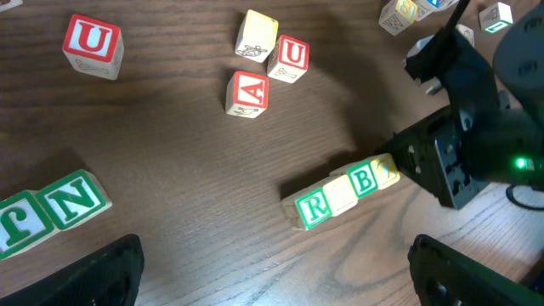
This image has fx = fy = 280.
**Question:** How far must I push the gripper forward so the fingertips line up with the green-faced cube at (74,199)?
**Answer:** Around 7.2 centimetres to go.

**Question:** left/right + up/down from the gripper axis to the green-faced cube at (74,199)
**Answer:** Go 12.6 centimetres to the left and 3.0 centimetres down.

